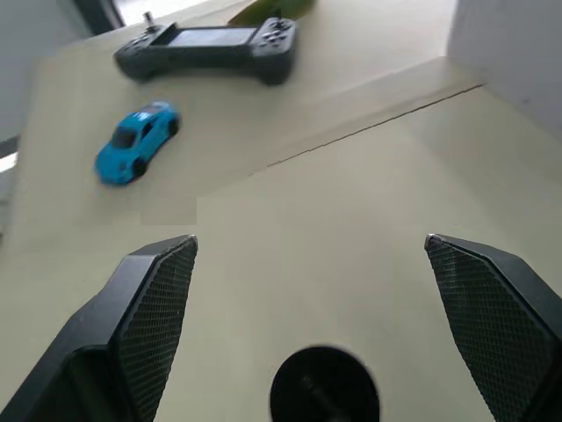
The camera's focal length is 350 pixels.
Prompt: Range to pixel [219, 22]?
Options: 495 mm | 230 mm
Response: 495 mm

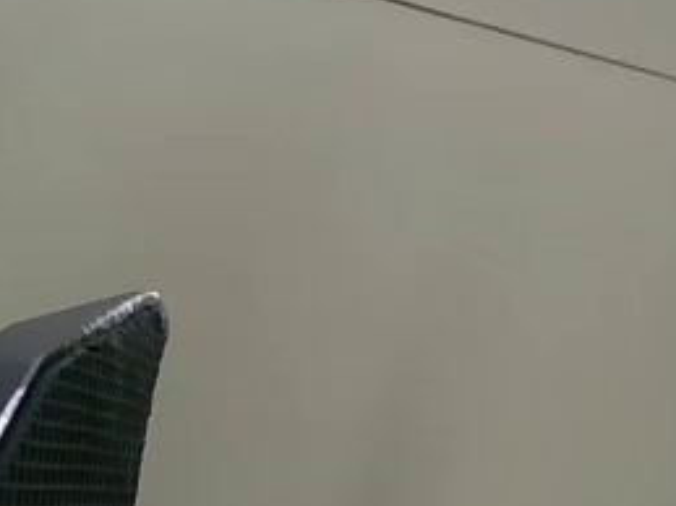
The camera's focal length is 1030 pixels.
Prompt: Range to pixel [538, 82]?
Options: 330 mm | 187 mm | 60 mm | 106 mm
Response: 330 mm

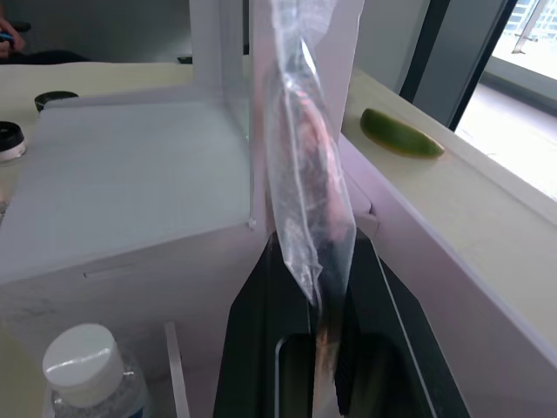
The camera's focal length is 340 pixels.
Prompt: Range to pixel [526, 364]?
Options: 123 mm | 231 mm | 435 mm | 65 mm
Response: 123 mm

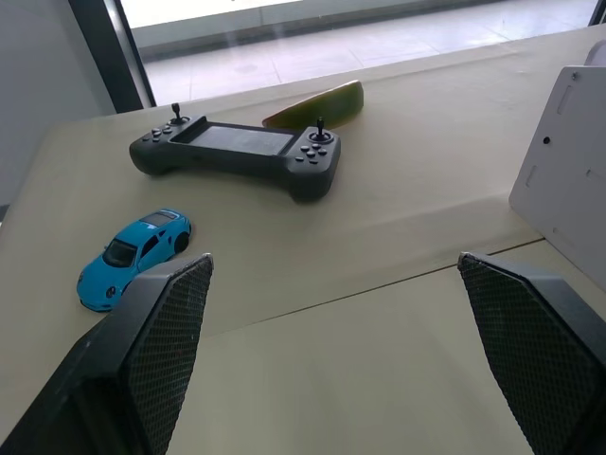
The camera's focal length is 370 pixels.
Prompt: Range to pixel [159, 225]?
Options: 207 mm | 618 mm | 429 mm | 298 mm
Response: 298 mm

